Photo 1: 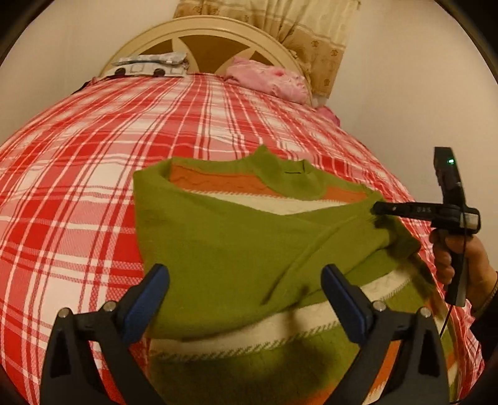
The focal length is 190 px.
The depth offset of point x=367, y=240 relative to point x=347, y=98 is -131cm.
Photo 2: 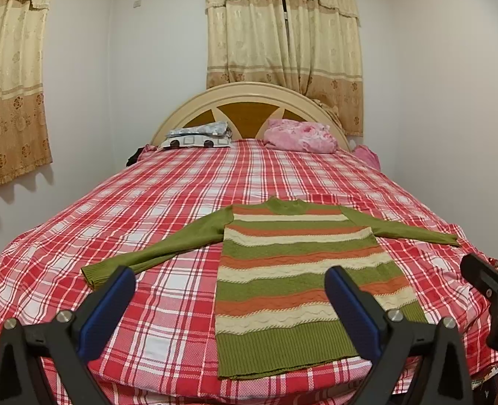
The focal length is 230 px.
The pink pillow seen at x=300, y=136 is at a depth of 161cm.
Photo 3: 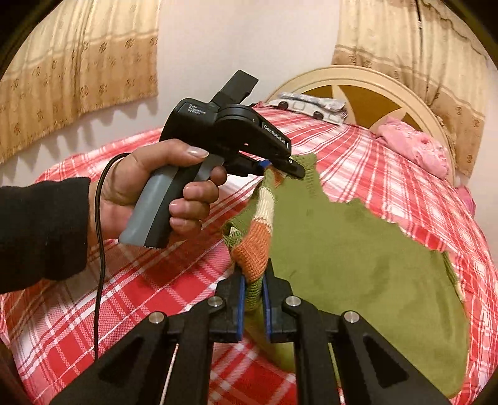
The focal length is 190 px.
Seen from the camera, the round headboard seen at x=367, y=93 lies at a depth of 107cm.
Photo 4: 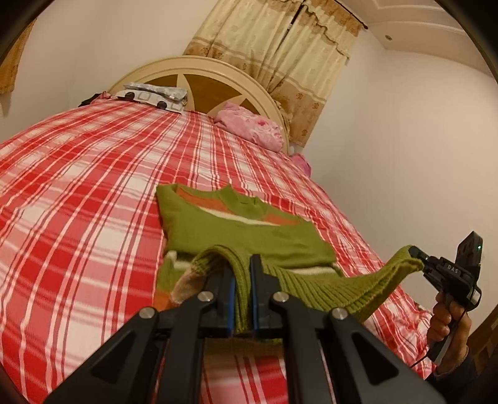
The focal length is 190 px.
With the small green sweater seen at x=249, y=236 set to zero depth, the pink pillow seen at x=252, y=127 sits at 96cm.
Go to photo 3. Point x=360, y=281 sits 18cm from the camera.
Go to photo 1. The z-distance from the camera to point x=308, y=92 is 139cm.
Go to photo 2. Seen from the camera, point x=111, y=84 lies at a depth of 180cm.
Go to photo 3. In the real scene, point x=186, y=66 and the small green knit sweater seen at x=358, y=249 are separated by 186cm, point to point.
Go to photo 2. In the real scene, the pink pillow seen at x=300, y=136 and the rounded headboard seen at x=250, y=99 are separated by 61cm, point to point.
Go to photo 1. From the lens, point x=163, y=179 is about 18cm away.
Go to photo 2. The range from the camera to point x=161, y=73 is 180cm.
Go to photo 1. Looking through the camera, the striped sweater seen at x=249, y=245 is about 15cm away.
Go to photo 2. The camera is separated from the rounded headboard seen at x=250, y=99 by 186cm.
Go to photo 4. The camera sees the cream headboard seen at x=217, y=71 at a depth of 132cm.
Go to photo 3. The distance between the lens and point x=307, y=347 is 5cm.
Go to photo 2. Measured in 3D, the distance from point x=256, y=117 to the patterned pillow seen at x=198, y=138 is 57cm.
